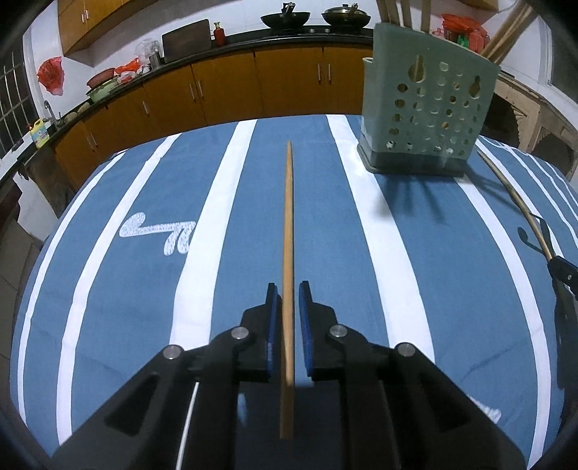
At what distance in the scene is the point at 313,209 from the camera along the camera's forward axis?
0.570 feet

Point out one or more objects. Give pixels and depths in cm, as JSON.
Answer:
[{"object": "wooden chopstick", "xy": [288, 216], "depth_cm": 16.7}, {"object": "pale green perforated utensil holder", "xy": [426, 108], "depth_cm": 14.0}, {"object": "blue striped tablecloth", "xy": [361, 235], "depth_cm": 15.3}]

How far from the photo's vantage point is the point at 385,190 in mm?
183

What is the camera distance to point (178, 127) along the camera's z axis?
4.069 ft

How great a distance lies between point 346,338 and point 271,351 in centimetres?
2.8

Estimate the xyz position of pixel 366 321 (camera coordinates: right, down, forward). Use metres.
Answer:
(0.045, 0.049, 0.114)

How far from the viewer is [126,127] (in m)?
1.16

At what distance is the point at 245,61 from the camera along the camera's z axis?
3.080 ft

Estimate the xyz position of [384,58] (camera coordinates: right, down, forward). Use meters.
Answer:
(0.071, -0.132, 0.114)

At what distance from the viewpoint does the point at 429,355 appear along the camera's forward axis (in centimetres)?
9.4

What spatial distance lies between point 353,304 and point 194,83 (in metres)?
1.43

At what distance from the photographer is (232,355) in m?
0.07

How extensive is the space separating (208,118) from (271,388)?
1.48m

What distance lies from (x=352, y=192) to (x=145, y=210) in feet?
0.67

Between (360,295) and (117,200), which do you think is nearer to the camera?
(360,295)

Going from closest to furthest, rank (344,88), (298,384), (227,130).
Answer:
(298,384), (227,130), (344,88)

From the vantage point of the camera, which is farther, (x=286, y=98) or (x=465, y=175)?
(x=286, y=98)

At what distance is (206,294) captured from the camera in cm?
13.3
